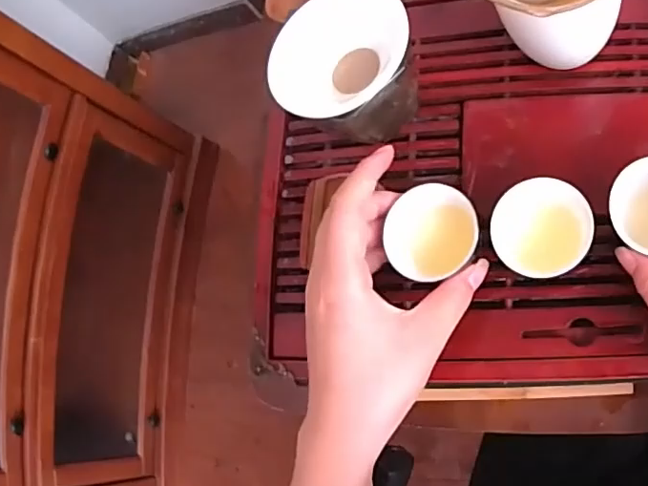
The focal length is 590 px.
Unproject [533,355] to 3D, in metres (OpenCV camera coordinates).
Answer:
(0.117, 0.064, 0.313)

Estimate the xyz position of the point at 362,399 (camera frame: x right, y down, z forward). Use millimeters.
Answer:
(17, 76, 282)

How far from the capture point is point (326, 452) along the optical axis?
0.946ft

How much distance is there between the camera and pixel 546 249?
12.04 inches

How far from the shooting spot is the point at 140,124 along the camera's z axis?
114.6 centimetres

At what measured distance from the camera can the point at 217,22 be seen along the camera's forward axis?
1.377 meters

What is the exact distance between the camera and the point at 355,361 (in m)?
0.279

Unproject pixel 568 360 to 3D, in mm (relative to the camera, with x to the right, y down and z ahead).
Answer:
(134, 66, 302)

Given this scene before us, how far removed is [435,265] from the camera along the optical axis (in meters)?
0.307

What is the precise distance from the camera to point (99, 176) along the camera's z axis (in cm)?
170.2

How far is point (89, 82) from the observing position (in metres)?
1.023

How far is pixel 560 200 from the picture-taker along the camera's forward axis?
11.94 inches
